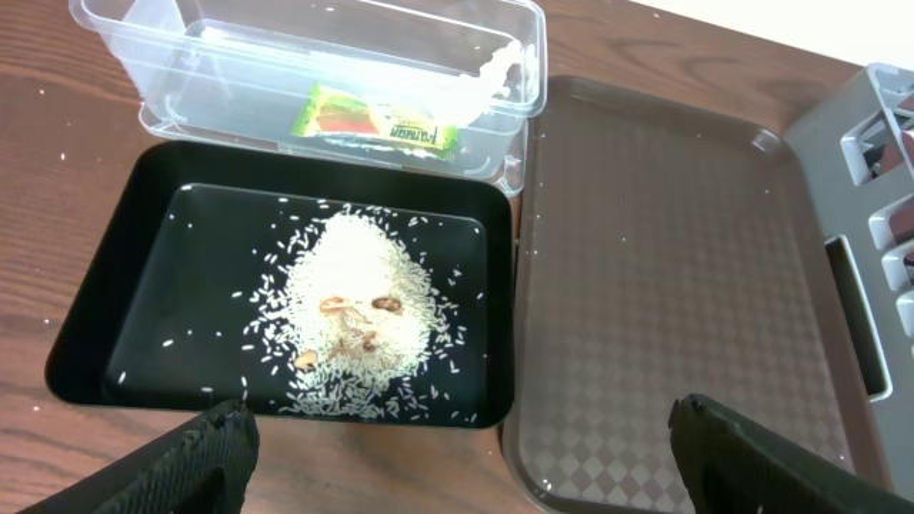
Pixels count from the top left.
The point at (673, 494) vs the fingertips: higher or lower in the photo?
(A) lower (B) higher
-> (A) lower
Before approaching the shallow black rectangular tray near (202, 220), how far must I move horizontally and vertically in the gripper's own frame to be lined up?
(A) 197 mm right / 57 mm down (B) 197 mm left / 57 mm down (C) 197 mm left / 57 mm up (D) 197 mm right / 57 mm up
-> (B) 197 mm left / 57 mm down
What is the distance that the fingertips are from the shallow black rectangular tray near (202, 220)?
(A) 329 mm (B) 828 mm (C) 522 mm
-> (A) 329 mm
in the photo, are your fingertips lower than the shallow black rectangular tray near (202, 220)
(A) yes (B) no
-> (A) yes
